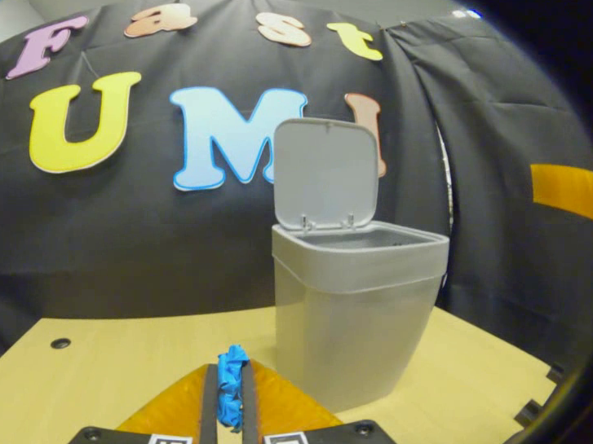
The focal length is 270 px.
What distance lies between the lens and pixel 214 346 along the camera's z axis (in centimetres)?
47.8

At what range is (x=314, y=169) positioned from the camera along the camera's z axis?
1.497ft

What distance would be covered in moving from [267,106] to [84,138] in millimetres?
534

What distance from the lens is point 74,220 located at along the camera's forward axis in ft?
1.60

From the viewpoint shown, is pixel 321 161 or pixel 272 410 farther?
pixel 321 161

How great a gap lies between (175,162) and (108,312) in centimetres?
51.3

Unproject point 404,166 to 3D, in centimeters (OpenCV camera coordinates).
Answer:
(45.1, -25.9, 98.6)

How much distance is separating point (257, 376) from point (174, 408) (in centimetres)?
4.7

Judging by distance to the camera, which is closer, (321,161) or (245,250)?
(321,161)

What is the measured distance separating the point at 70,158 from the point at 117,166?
150 millimetres

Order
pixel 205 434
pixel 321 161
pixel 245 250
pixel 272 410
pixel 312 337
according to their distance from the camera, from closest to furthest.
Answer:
pixel 205 434 → pixel 272 410 → pixel 312 337 → pixel 321 161 → pixel 245 250

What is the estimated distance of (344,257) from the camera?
0.26 metres

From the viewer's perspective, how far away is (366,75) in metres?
0.92

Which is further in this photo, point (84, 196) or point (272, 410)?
point (84, 196)

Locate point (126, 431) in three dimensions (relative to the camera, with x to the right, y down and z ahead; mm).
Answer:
(-50, 80, 45)

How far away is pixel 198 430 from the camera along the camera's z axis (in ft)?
0.18

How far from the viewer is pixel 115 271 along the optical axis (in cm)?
54.3

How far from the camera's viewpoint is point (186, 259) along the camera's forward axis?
62.5cm

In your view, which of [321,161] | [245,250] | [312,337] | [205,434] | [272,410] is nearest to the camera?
[205,434]

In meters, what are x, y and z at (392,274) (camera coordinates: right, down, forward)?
(0.114, 0.063, 0.283)

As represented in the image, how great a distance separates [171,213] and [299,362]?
1.659 feet

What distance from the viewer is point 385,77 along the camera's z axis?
3.208ft

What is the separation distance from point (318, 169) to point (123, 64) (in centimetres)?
70.0
